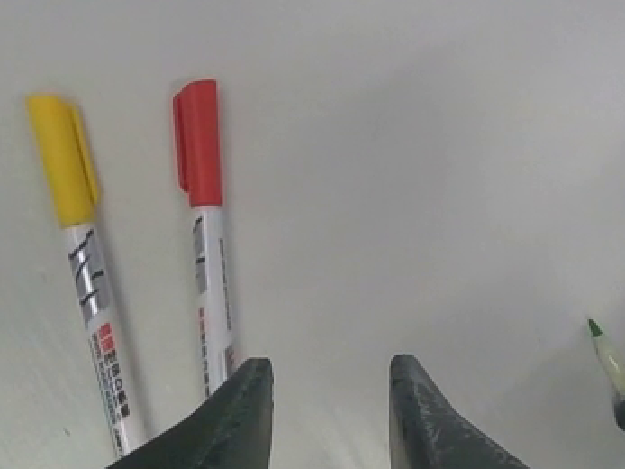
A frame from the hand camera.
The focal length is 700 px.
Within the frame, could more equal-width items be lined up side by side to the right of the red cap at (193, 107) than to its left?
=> yes
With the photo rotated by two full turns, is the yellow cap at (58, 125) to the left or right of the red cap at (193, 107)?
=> left
